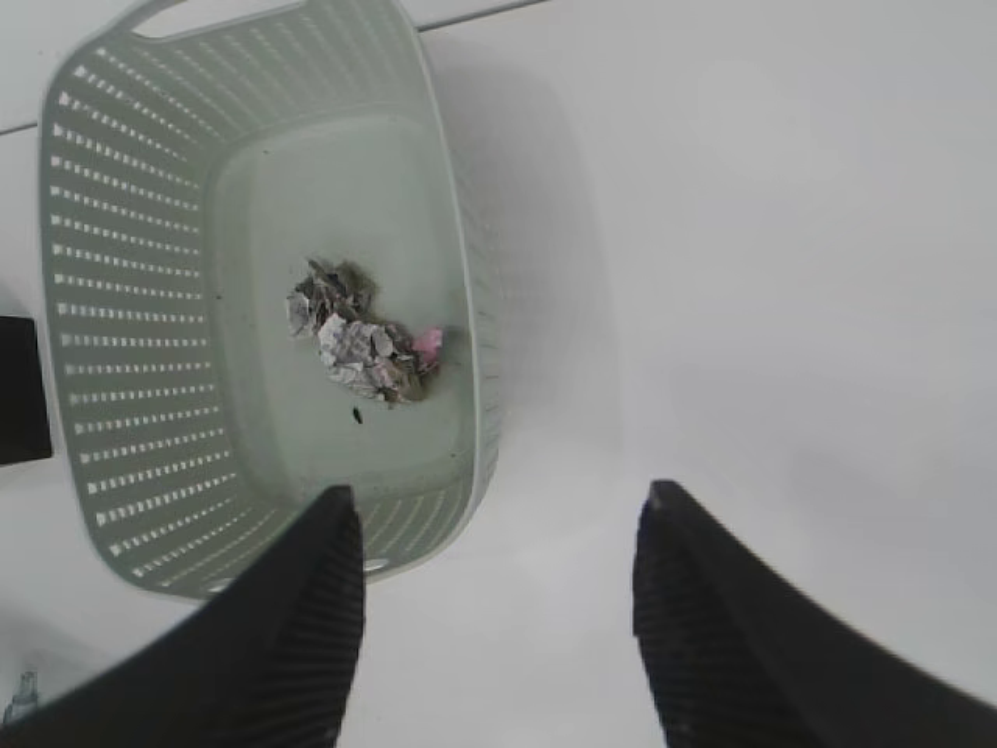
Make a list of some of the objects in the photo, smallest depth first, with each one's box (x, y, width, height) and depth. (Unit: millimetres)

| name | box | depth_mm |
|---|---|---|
| pink crumpled wrapper | [411, 327, 33, 39] | 328 |
| green plastic basket | [41, 0, 459, 598] | 356 |
| black box | [0, 316, 53, 148] | 372 |

